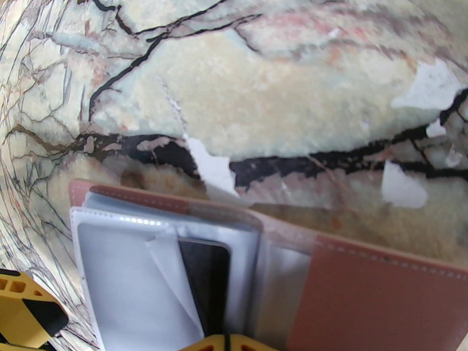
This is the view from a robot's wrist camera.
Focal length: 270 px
Operator: Before approaching the sleeves near [243, 283], how far must I move horizontally and vertically to be lined up? (Unit: cm)
Robot: 0.2 cm to the right, 2.4 cm up
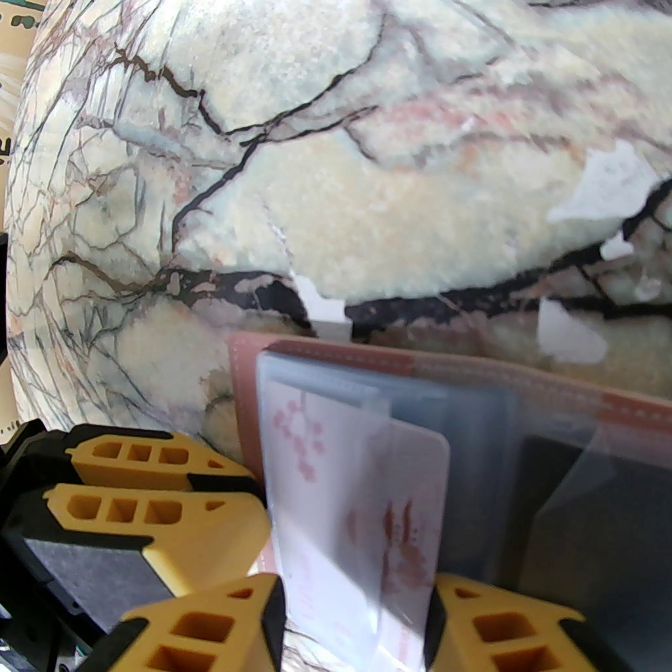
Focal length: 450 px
Operator: Before approaching the card holder near [633, 407], how far must I move horizontally and vertically to be lined up? (Unit: cm)
Robot: 4.9 cm to the right, 4.1 cm up
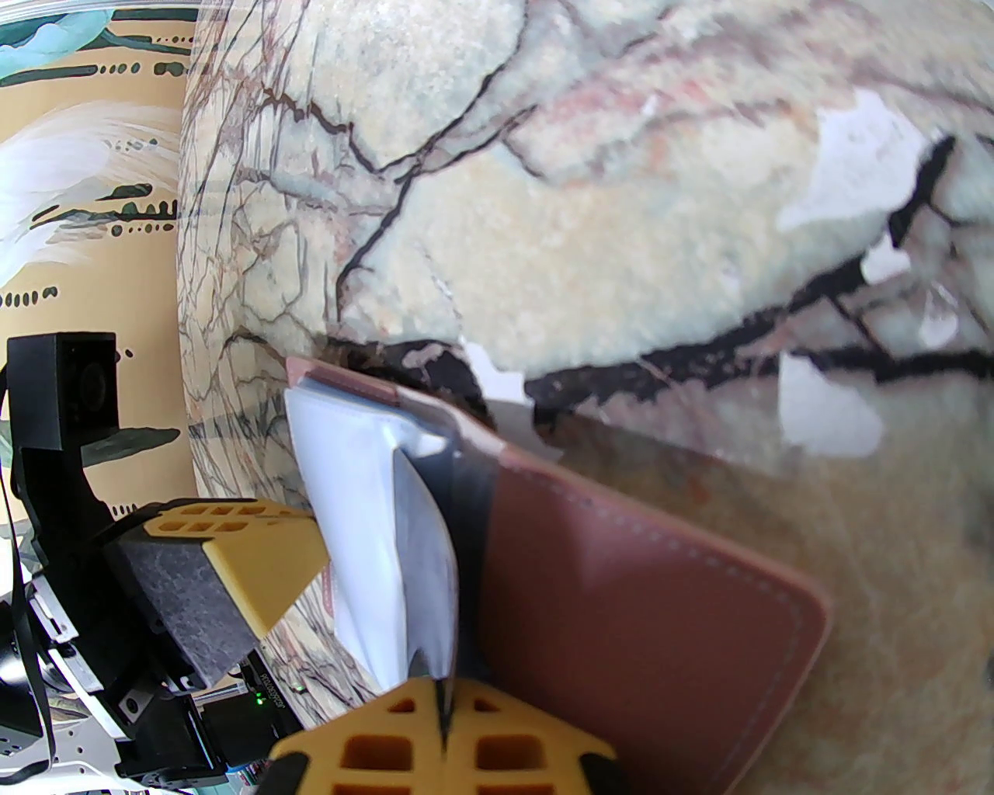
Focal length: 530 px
Operator: Before approaching the soft card holder near [636, 591], how far must I move horizontally and vertically to be lined up? (Unit: cm)
Robot: 2.5 cm to the right, 2.8 cm up
